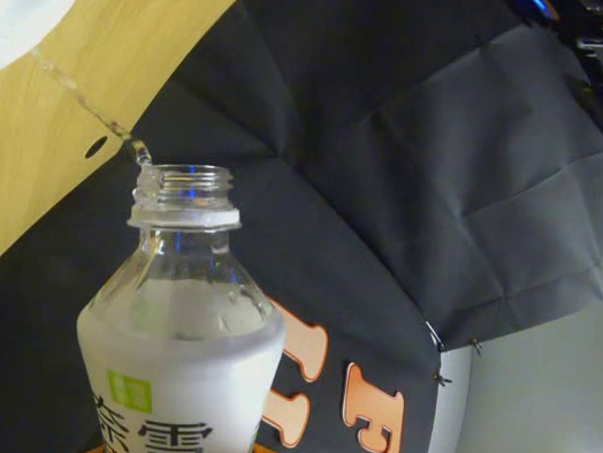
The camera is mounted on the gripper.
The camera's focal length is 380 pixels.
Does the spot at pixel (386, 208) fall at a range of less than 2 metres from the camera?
Yep.
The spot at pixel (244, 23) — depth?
0.729 metres.
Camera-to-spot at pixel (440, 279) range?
Roughly 1.130 metres from the viewpoint.
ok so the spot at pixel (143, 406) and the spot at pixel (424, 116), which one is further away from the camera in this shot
Probably the spot at pixel (424, 116).
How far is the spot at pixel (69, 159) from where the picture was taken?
It's roughly 0.409 metres from the lens.
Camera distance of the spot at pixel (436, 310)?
I'd say 1.247 metres.
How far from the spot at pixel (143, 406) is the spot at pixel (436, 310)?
About 1.321 metres apart.
